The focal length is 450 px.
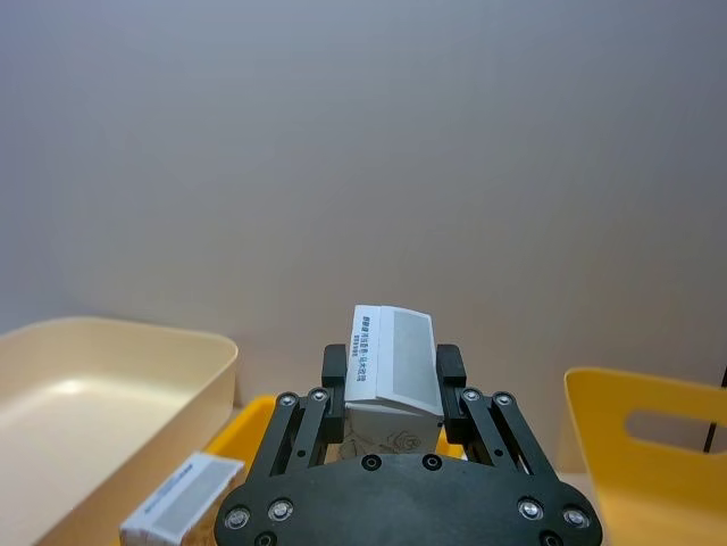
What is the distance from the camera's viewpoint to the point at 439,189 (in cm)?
40.0

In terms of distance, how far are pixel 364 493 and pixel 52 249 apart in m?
0.57

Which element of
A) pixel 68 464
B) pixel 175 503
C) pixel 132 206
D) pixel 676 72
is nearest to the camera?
pixel 175 503

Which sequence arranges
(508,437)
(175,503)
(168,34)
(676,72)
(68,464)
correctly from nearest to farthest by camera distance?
(508,437), (175,503), (676,72), (68,464), (168,34)

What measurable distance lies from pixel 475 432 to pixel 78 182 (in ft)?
1.71

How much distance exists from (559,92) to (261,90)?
0.861 feet

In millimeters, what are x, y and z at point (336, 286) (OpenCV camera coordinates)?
(-29, 13, 446)

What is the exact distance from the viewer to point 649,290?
0.38 meters

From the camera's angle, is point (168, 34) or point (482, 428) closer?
point (482, 428)

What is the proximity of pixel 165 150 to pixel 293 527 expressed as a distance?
1.446 ft

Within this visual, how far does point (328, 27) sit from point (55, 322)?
438 millimetres

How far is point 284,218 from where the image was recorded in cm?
44.2

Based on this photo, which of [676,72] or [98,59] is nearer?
[676,72]

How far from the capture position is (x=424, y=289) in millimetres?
424

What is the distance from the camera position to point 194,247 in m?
0.48

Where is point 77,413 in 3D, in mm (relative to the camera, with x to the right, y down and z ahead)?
(-305, 149, 469)

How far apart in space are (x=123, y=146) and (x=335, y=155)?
236 mm

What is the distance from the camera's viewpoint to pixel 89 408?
18.74 inches

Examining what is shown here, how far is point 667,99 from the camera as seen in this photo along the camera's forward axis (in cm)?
34.3

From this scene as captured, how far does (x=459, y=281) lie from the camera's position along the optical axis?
0.41 meters

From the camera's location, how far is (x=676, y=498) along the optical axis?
1.243 ft

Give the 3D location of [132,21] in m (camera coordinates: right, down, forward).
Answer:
(-0.228, -0.246, 0.432)

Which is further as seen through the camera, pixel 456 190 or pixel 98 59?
pixel 98 59
